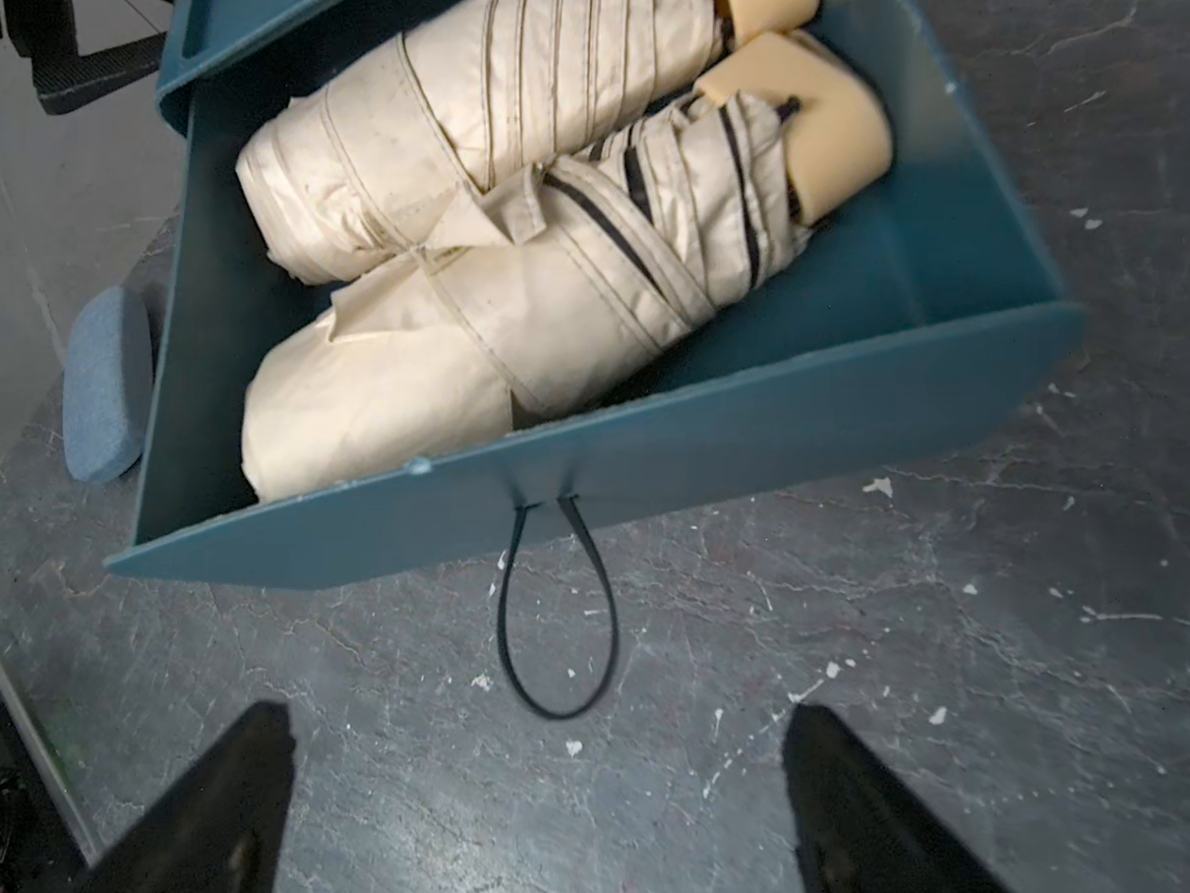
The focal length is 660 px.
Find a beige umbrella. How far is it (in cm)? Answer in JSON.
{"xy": [565, 272], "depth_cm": 14.2}
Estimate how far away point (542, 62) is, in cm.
17.9
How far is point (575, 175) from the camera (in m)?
0.156
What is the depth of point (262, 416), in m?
0.157
